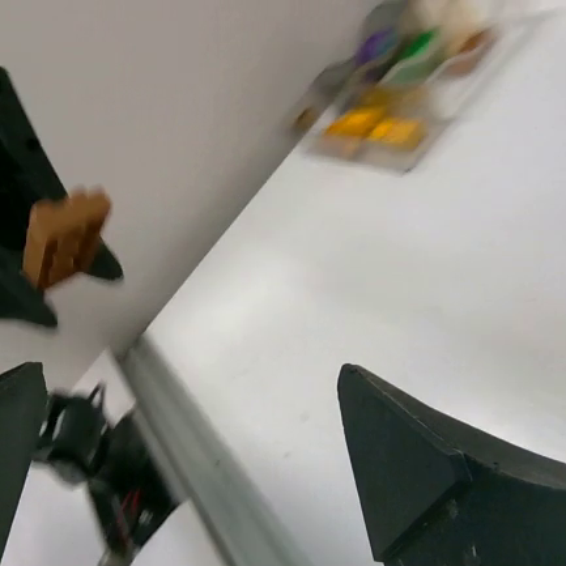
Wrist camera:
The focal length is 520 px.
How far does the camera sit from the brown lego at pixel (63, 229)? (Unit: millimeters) 192 millimeters
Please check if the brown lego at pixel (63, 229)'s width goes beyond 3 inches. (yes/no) No
